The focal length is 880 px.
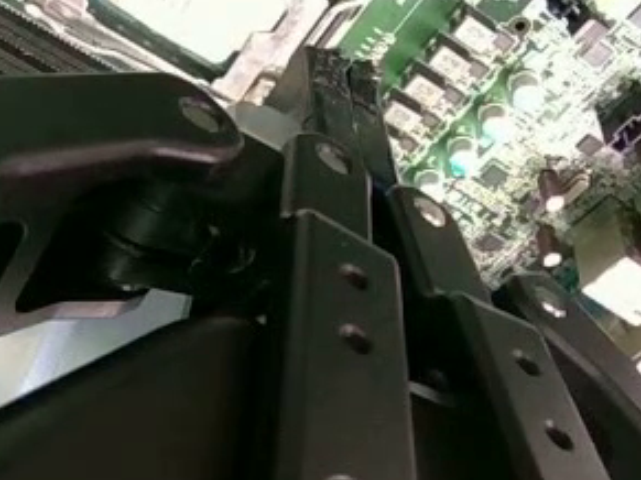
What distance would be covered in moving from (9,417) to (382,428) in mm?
33

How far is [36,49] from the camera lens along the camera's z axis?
252 millimetres

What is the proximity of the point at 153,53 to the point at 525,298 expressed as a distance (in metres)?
0.150

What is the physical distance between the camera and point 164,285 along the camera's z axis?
116 millimetres

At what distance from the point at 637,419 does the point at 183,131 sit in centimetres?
6.9

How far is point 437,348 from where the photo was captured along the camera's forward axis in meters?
0.110

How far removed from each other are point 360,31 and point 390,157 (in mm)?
101

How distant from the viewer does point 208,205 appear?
0.382 ft

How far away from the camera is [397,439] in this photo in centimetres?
8.0

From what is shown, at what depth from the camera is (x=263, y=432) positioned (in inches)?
3.01

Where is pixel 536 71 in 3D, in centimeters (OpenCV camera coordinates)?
(5.9, -4.6, 24.6)

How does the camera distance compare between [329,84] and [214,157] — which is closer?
[214,157]

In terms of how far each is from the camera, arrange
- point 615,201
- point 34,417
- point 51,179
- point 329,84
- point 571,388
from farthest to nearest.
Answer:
1. point 615,201
2. point 329,84
3. point 571,388
4. point 51,179
5. point 34,417

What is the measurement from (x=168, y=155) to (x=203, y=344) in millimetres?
30

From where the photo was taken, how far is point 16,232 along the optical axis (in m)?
0.097

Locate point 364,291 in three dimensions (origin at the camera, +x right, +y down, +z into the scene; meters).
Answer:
(0.005, 0.006, 0.099)

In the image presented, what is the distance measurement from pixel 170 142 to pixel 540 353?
52 mm

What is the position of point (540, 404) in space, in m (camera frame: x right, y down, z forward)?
(0.024, 0.018, 0.097)

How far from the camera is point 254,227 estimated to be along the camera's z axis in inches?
4.66

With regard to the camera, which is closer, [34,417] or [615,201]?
[34,417]

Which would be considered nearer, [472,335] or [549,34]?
[472,335]

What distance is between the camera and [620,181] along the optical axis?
27.0cm

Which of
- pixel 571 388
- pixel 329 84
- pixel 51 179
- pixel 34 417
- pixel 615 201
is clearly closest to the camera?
pixel 34 417
